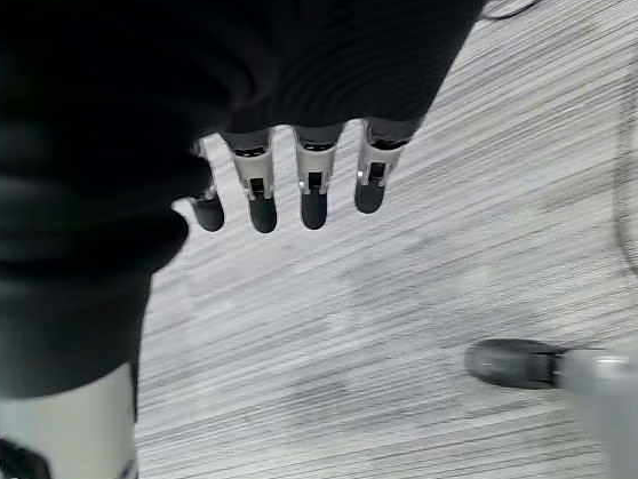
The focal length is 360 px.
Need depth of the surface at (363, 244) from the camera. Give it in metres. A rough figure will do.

0.71 m

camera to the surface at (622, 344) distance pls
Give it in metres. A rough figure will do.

0.53 m

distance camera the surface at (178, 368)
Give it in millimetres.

879 mm

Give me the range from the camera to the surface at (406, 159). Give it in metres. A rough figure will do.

0.71 m

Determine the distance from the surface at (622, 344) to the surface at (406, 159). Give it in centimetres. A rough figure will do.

44 cm

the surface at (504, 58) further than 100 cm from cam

No

